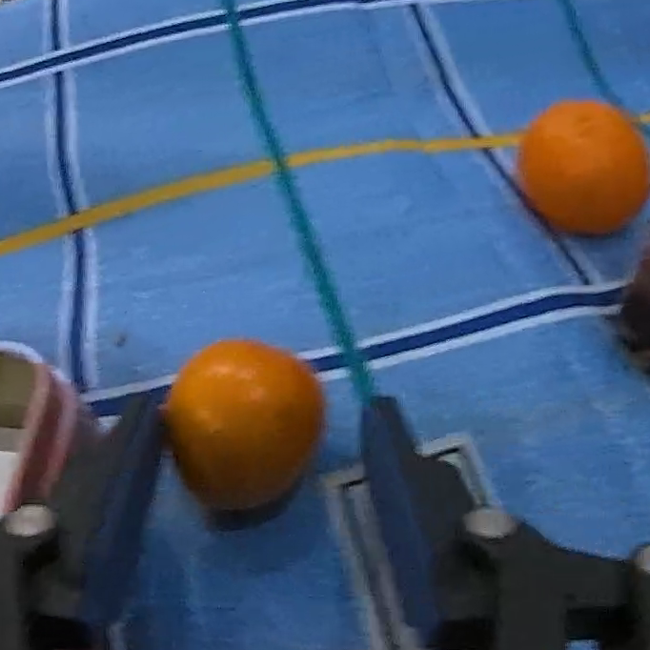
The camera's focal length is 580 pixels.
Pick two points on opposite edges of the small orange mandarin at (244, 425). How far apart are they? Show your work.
True size ≈ 3.6 cm
Edges: (244, 339), (244, 509)
Apparent size = 509 - 339 = 170 px
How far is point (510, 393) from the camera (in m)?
0.14
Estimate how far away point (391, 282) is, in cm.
16.9
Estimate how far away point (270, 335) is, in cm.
16.3
